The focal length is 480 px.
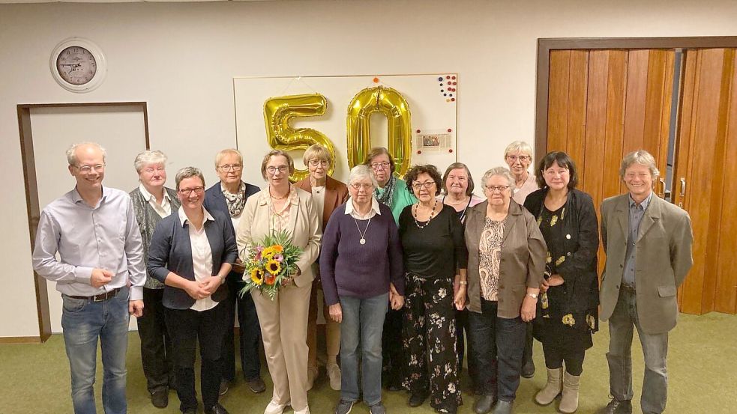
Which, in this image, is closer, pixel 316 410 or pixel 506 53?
pixel 316 410

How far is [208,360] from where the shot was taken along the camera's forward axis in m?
2.81

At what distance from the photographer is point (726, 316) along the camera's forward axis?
171 inches

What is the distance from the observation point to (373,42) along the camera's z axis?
13.0 feet

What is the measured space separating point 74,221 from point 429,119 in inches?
106

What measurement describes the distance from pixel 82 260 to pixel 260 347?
1.83 m

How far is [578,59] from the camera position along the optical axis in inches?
158

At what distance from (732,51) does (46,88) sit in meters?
5.66

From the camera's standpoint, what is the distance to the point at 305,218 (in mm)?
2873

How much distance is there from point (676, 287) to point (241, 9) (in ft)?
11.9

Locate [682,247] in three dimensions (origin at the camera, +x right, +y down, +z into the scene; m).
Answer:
(1.66, 0.21, 2.54)

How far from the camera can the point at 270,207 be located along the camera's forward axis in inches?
112

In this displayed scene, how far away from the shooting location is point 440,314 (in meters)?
2.85

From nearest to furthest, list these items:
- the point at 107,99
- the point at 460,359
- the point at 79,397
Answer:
the point at 79,397, the point at 460,359, the point at 107,99

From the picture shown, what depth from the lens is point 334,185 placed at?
3270 mm

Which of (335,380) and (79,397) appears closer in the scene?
(79,397)

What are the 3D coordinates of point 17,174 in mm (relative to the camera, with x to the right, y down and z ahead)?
(-2876, -270, 3945)

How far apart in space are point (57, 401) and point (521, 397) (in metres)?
3.07

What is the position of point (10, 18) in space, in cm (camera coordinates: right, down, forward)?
(-283, -149, 380)

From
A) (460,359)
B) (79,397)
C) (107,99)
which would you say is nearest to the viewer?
(79,397)

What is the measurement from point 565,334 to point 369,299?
117 cm

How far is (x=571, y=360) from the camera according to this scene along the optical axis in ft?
9.50

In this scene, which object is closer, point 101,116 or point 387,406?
point 387,406
